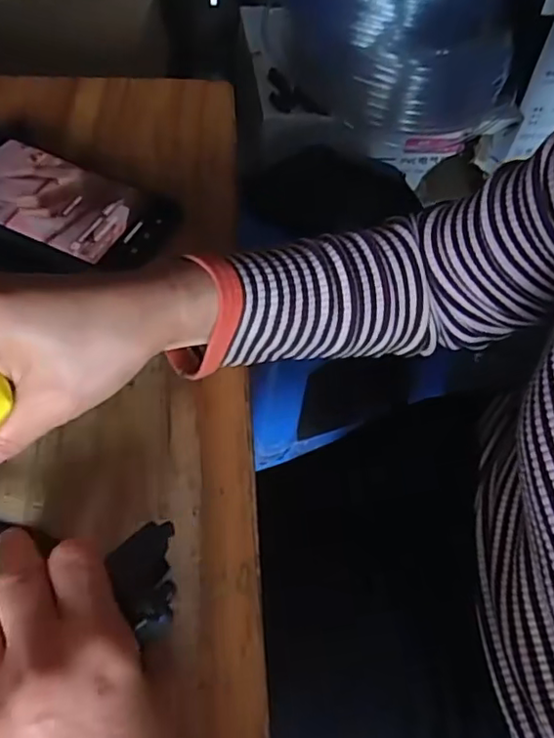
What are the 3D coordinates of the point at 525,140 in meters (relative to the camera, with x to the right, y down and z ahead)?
(0.441, -0.408, 1.018)

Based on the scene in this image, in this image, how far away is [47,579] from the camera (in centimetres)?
23.9

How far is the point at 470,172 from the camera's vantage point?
1039mm

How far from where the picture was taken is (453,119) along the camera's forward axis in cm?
89.0

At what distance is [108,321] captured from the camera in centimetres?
25.4

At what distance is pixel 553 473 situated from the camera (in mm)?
248

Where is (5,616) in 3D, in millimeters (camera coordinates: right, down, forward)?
(-94, 84, 229)

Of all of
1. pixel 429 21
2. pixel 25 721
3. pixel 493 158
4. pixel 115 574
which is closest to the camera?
pixel 25 721

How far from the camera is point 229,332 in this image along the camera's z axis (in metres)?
0.300

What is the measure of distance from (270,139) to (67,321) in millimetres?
704

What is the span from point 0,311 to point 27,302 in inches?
0.42

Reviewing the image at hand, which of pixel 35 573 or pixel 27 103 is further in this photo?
pixel 27 103

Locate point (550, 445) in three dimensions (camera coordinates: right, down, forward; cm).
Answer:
(11.2, 3.0, 25.0)

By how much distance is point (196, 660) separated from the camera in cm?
27.9

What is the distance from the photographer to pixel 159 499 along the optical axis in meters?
0.317

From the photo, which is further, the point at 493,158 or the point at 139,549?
the point at 493,158

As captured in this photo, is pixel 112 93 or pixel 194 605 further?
pixel 112 93

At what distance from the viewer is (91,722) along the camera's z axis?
0.689 ft

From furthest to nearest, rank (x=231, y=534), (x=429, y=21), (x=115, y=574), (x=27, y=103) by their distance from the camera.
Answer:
(x=429, y=21), (x=27, y=103), (x=231, y=534), (x=115, y=574)

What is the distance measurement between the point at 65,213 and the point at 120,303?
17.4 centimetres

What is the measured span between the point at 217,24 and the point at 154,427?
40.02 inches

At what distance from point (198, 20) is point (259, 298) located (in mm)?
1003
